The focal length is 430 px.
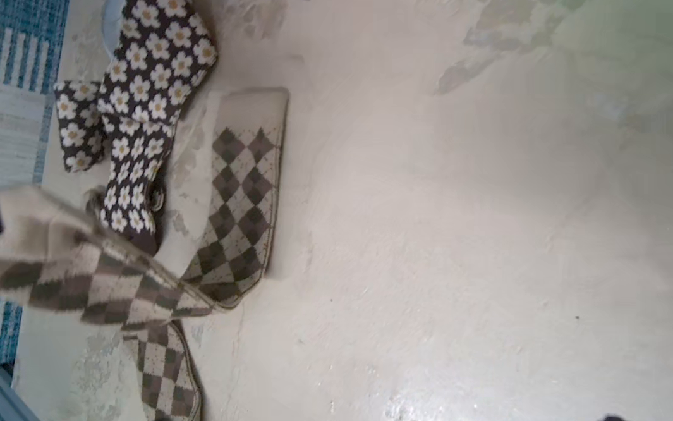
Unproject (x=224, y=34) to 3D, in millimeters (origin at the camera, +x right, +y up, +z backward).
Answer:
(-94, 142, -380)

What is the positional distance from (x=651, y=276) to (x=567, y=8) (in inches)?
4.96

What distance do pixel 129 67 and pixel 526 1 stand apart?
33.5cm

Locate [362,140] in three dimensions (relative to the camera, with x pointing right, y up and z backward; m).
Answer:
(0.018, 0.042, -0.274)

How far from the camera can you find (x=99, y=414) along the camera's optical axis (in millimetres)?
462

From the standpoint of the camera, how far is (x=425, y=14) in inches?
9.89

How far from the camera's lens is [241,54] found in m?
0.362

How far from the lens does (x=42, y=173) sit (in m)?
0.671

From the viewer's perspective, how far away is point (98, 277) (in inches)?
9.35

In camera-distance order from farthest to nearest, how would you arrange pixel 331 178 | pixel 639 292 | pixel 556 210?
pixel 331 178, pixel 556 210, pixel 639 292

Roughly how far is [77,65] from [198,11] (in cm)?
25.2

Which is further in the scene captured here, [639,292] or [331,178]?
[331,178]

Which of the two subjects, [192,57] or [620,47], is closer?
[620,47]

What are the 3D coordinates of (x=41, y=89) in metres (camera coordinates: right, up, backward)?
(-0.410, 0.160, -0.653)

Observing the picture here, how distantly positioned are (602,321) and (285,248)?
0.672 ft

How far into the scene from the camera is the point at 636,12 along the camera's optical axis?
180mm

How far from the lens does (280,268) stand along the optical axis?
1.025 ft

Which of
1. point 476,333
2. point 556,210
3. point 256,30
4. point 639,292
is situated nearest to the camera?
point 639,292

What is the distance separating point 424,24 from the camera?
0.251m

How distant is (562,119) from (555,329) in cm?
9.5

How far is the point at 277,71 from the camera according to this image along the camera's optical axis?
33.2 cm

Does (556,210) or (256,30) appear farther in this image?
(256,30)

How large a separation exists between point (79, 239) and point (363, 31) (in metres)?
0.197
